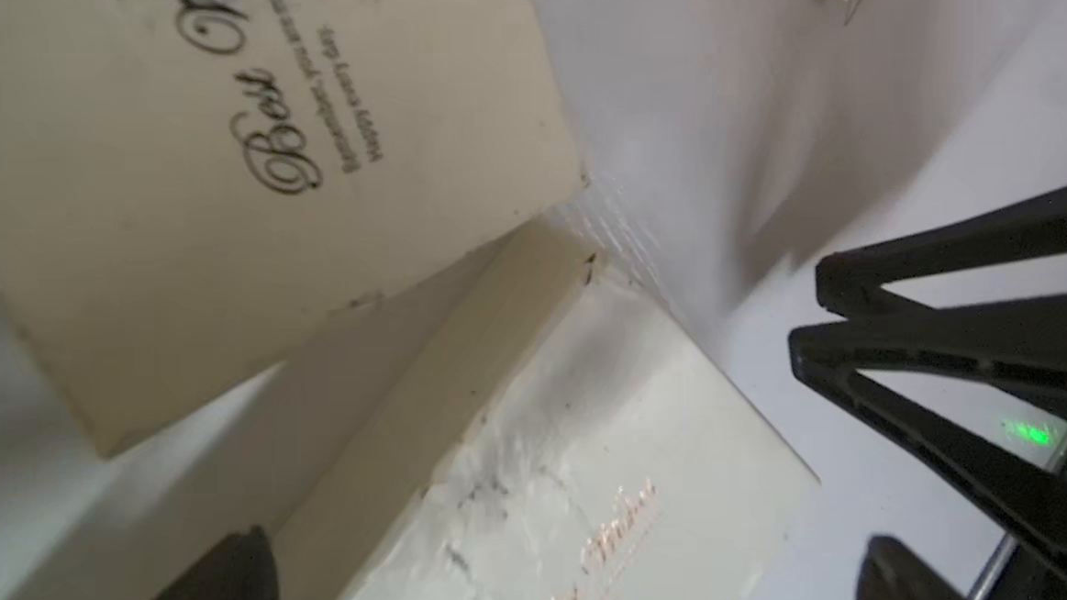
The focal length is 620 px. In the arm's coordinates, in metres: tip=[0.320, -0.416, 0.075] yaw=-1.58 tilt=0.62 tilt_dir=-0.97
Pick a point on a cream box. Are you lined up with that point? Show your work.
Cream box: at (541, 530)
Going straight down, the gripper lands at: (514, 507)
Gap right in the picture ≈ 0.006 m
Gap up in the picture ≈ -0.006 m
Picture right, in the arm's axes = (cos(yaw), sin(yaw)) = (cos(-1.58), sin(-1.58)) = (-0.009, -1.000)
Picture up, in the arm's axes = (-sin(yaw), cos(yaw)) = (1.000, -0.009)
Move = gap right · picture right + gap up · picture up = 0.006 · (-0.009, -1.000) + (-0.006) · (1.000, -0.009) = (-0.006, -0.006) m
New position = tip + move = (0.320, -0.416) + (-0.006, -0.006) = (0.314, -0.422) m
Length of the move = √((-0.006)² + (-0.006)²) = 0.008 m
Lined up (within 0.02 m)? 0.008 < 0.02, so yes
